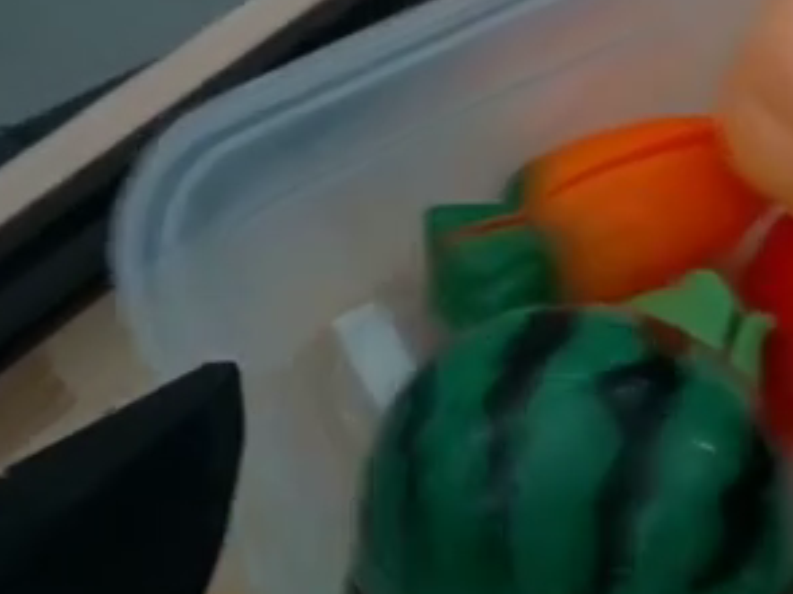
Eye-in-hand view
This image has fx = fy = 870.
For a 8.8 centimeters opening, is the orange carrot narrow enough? Yes.
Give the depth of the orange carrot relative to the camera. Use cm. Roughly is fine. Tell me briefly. Approximately 18 centimeters.
